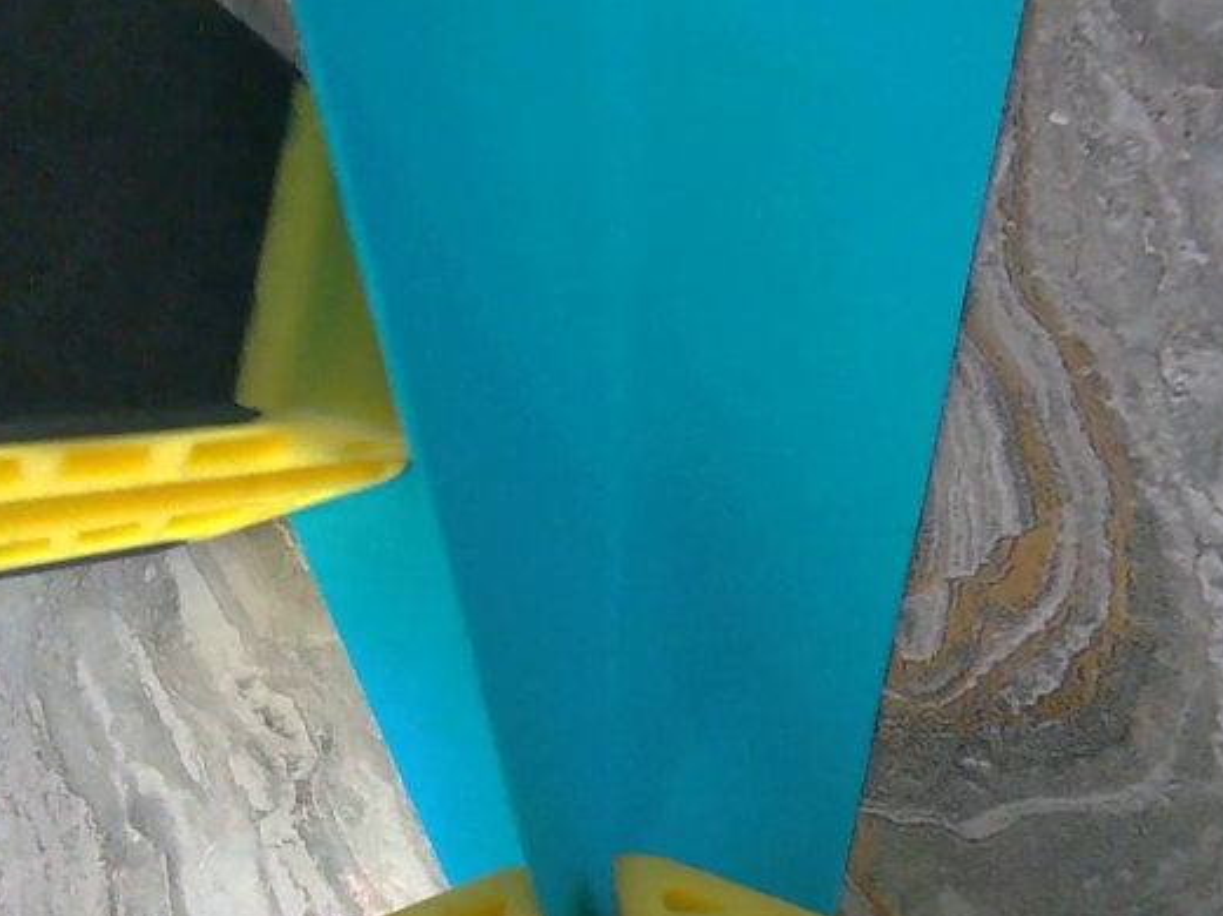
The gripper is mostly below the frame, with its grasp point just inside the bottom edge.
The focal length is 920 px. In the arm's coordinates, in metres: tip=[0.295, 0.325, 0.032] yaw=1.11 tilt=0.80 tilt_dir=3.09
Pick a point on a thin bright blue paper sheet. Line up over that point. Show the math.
Thin bright blue paper sheet: at (663, 226)
Where the gripper would land: (586, 905)
Offset right in the image ≈ 0.012 m
Offset up in the image ≈ 0.077 m
Image right, in the arm's axes = (cos(yaw), sin(yaw)) = (cos(1.11), sin(1.11)) = (0.445, 0.896)
Image up, in the arm's axes = (-sin(yaw), cos(yaw)) = (-0.896, 0.445)
Move = offset right × image right + offset up × image up = 0.012 × (0.445, 0.896) + 0.077 × (-0.896, 0.445) = (-0.064, 0.045) m
New position = tip + move = (0.295, 0.325) + (-0.064, 0.045) = (0.231, 0.370) m
Distance to move = √((-0.064)² + 0.045²) = 0.078 m
Lined up to begin with (within 0.02 m)? 0.078 ≥ 0.02, so no
